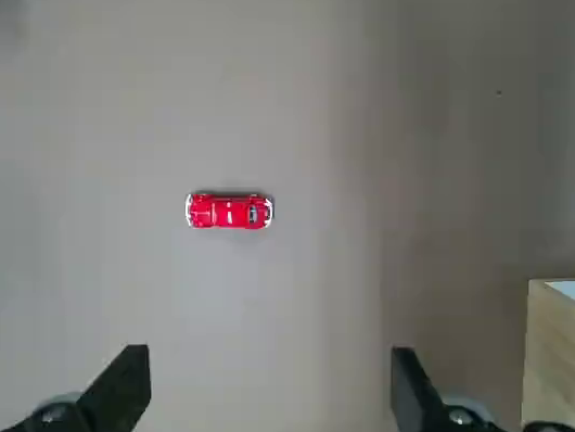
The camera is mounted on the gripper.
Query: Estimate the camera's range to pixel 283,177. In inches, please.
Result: 22.7 in
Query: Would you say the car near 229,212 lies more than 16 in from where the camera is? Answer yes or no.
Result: yes
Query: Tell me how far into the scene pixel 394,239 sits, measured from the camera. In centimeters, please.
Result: 58.9 cm
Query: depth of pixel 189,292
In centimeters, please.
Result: 60.9 cm
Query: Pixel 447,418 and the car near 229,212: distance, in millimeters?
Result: 481 mm
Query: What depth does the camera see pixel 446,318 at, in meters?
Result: 0.607 m
